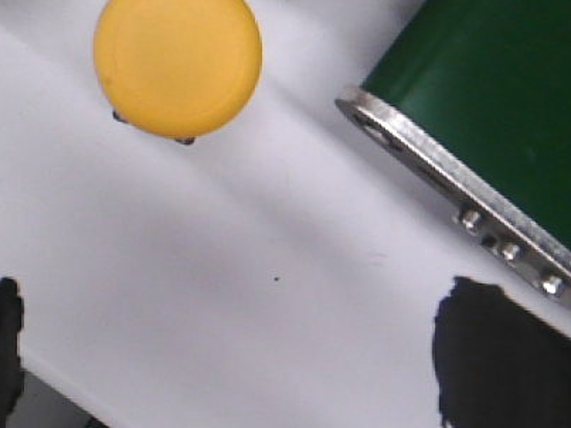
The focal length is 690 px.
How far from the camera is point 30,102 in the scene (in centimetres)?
21.8

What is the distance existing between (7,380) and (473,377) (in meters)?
0.074

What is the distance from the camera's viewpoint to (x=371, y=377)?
0.827 ft

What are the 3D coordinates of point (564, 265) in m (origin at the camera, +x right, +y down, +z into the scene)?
(0.069, 0.013, 0.180)

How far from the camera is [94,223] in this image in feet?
0.745

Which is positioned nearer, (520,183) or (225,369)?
(520,183)

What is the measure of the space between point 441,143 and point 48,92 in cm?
12.6

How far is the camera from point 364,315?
24.8cm

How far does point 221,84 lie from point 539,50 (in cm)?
7.8

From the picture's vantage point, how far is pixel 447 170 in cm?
17.1

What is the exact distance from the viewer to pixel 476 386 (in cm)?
11.1

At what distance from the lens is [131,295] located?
23.3 cm

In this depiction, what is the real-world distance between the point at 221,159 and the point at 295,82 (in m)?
0.036

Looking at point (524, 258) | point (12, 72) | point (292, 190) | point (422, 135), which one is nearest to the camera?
point (422, 135)

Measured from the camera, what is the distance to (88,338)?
9.14 inches

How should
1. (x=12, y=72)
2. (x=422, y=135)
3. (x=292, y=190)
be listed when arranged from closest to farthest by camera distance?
(x=422, y=135) → (x=12, y=72) → (x=292, y=190)

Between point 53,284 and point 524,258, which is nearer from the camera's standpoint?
point 524,258

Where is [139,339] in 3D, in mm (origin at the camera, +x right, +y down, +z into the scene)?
(-49, 42, 235)

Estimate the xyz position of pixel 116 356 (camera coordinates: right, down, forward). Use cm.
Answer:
(-5.7, 4.8, 23.5)

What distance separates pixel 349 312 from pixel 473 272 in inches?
1.83

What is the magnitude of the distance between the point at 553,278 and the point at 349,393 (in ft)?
0.293

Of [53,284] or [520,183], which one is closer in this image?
[520,183]

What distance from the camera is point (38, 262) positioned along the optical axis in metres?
0.226
